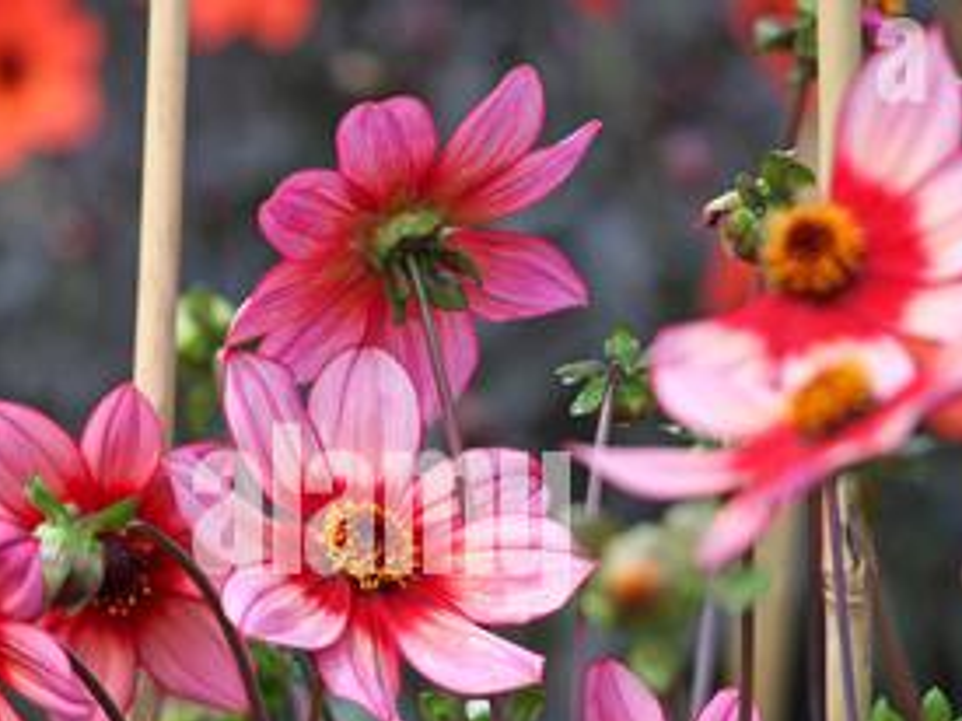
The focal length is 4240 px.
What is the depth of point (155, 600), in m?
0.908
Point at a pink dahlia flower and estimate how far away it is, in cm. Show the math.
Pixel: (379, 537)
Opposite edges: (225, 411), (540, 666)
Size in the image = sqrt((540 - 225)^2 + (666 - 411)^2) = 405 px
Real size: about 8.2 cm
Depth = focal length * real size / size in the image = 4240 * 8.2 / 405 = 85.8 cm
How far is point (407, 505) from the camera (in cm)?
87.2
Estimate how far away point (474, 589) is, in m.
0.862
